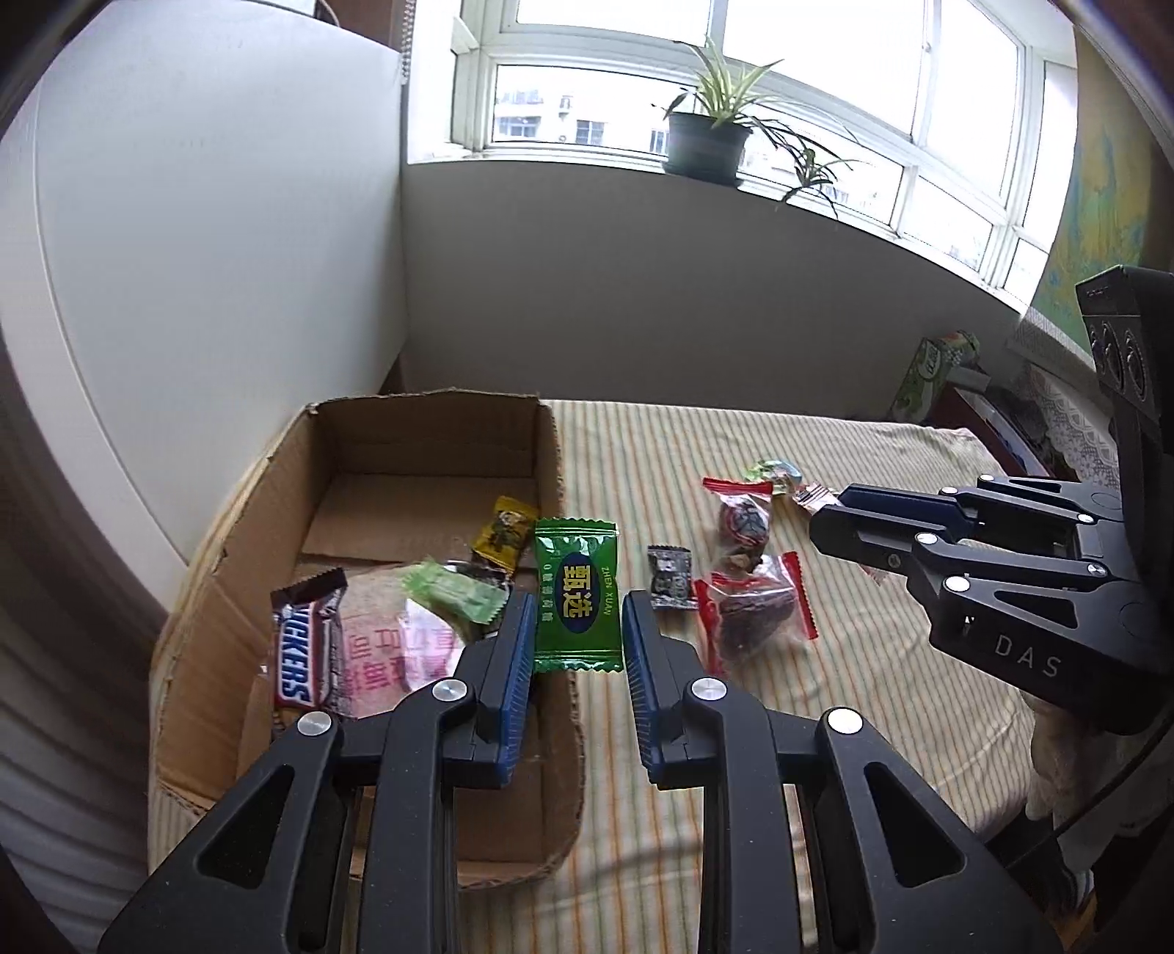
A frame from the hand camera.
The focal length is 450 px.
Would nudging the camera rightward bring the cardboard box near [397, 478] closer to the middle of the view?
No.
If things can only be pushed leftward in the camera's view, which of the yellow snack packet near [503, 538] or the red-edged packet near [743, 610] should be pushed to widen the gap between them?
The yellow snack packet.
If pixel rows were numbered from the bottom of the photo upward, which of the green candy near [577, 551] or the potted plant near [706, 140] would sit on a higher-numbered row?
The potted plant.
